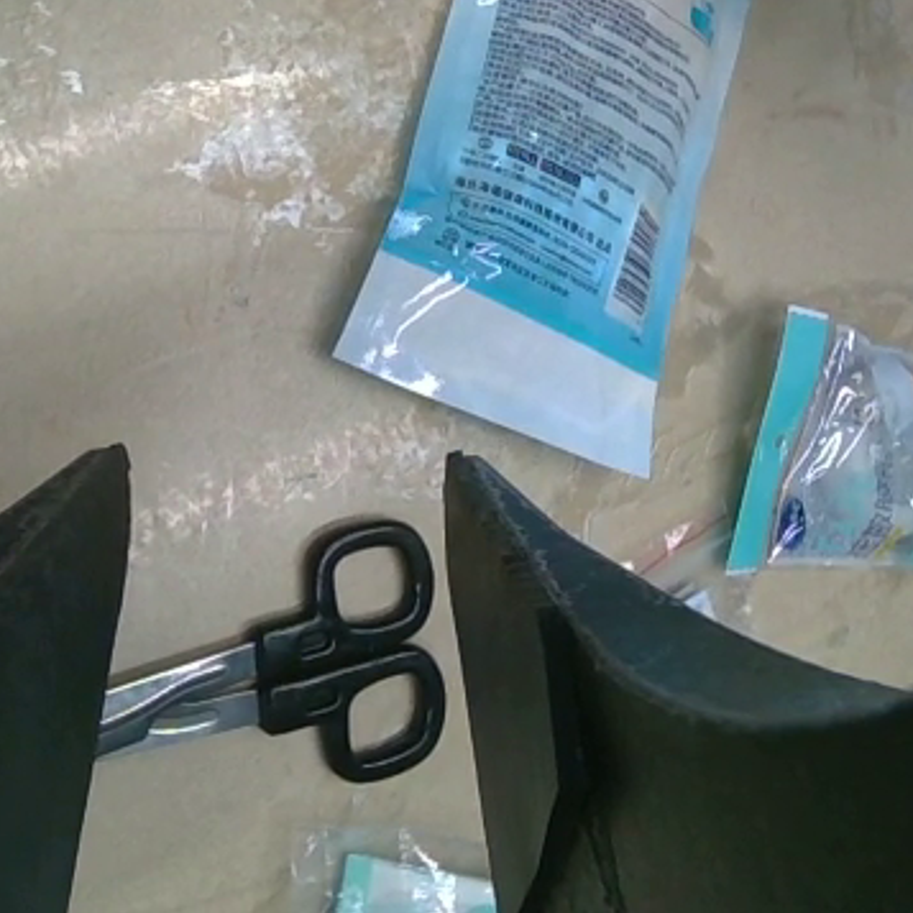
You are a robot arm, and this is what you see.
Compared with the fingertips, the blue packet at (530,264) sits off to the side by 5.5 cm right.
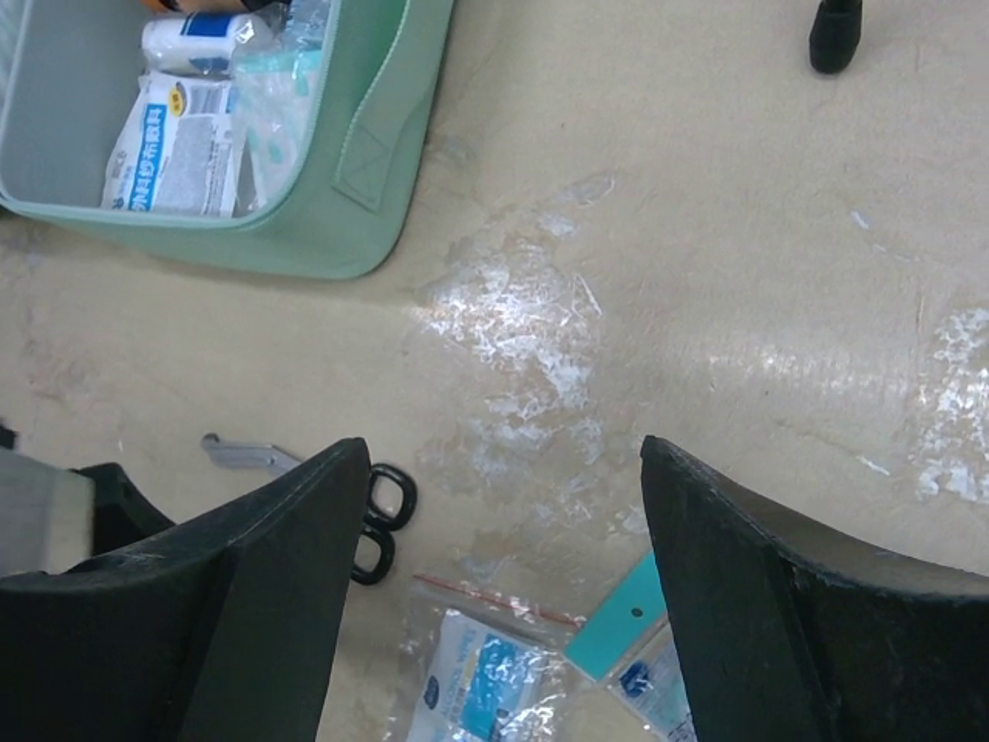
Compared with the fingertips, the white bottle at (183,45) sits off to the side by 18.5 cm left.
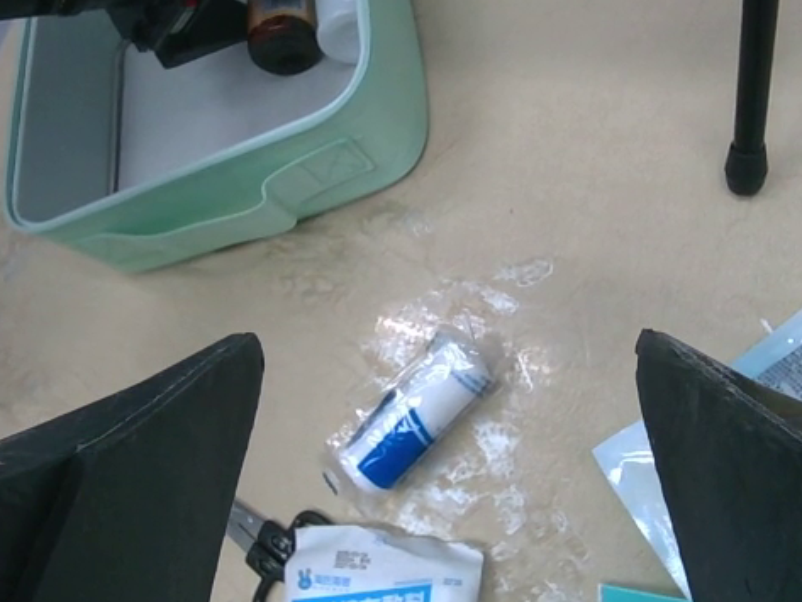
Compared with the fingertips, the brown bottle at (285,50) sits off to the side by 10.3 cm left.
